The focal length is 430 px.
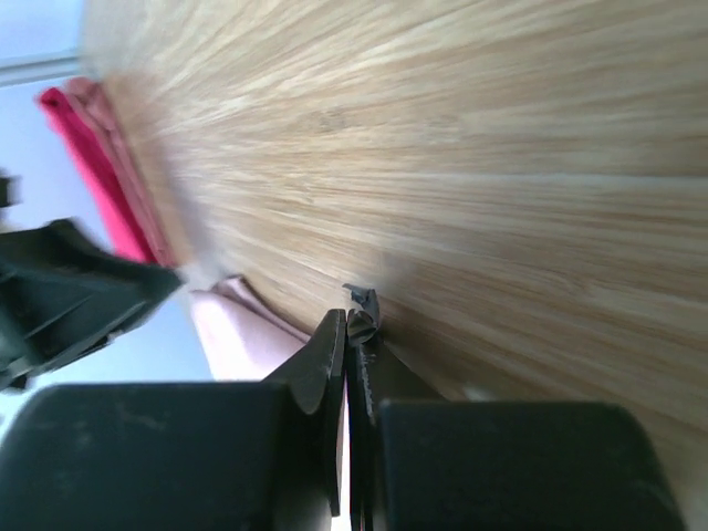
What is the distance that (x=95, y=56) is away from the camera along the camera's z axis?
39.5 cm

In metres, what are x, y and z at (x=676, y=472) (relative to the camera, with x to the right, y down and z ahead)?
(0.055, 0.036, 0.073)

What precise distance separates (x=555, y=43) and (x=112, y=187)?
50.4 centimetres

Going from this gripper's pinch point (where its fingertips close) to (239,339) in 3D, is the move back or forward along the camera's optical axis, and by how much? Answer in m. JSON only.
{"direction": "forward", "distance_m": 0.095}

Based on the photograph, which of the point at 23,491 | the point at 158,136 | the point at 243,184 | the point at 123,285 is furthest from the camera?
the point at 158,136

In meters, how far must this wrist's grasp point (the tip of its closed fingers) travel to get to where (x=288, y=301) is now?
0.07

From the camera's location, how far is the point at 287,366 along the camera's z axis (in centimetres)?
9.3

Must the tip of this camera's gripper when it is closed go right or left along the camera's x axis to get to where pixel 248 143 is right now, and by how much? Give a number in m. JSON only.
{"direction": "left", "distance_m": 0.040}

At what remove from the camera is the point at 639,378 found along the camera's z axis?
0.07 metres

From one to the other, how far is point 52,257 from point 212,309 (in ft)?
0.45

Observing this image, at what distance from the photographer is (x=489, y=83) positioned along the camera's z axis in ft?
0.24

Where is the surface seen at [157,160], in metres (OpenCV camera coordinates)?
(-0.160, -0.084, 0.349)

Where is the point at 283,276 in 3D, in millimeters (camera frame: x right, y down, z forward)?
(-33, 5, 202)

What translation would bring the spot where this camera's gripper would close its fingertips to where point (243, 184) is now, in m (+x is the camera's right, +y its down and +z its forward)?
(-0.048, -0.055, 0.048)

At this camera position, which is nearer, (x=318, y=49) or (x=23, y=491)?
(x=23, y=491)

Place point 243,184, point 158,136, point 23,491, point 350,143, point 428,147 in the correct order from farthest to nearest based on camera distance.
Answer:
point 158,136, point 243,184, point 350,143, point 428,147, point 23,491

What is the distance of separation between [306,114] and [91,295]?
21.6cm

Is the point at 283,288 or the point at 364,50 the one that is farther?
the point at 283,288

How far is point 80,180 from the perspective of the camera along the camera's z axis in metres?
0.69

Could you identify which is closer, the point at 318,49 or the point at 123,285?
the point at 318,49

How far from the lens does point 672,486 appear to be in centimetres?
7.5

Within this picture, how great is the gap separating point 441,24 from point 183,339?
0.84 metres

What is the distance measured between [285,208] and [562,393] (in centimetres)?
11.7

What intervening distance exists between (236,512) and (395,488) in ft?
0.04

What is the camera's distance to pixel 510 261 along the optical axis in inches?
3.36

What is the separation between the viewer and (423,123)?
90mm

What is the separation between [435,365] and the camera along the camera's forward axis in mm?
124
